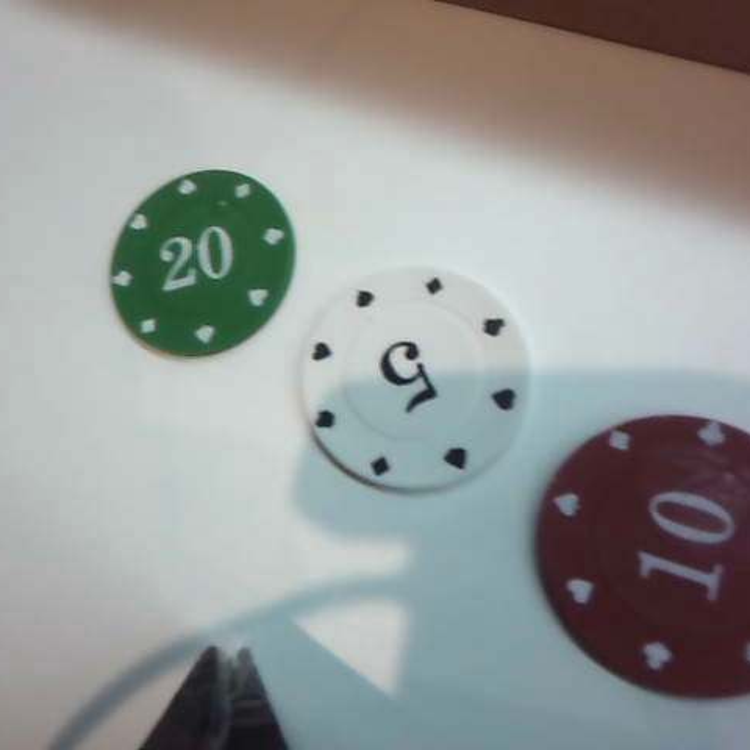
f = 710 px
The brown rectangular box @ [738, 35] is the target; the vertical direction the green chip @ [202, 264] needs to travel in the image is up.
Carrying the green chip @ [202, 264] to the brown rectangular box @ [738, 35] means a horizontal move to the right in the frame.
